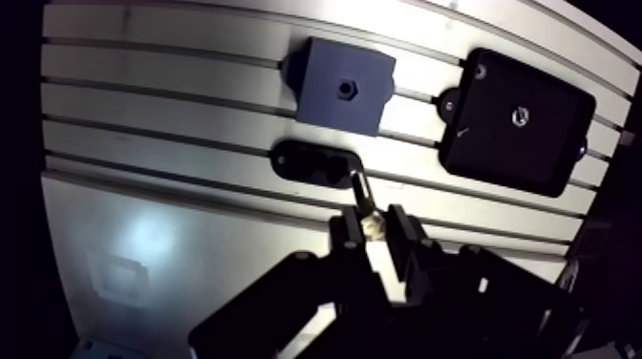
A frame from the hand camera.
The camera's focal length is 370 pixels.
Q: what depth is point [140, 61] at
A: 359 mm
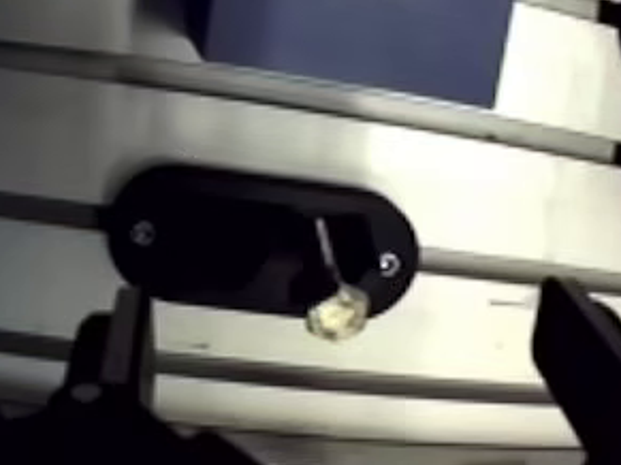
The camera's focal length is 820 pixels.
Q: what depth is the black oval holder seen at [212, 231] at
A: 262 mm
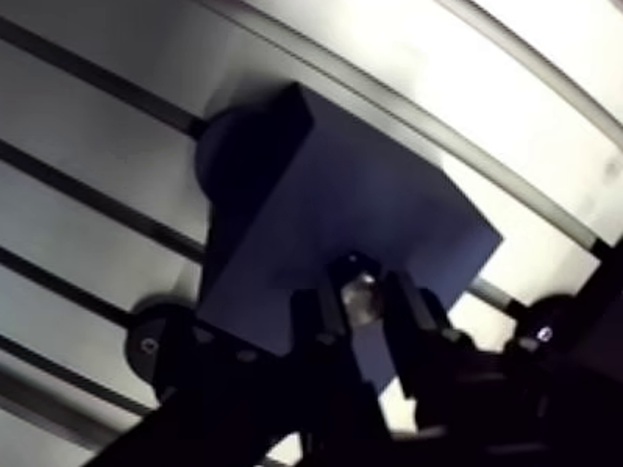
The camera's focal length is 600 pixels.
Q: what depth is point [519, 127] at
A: 248 mm
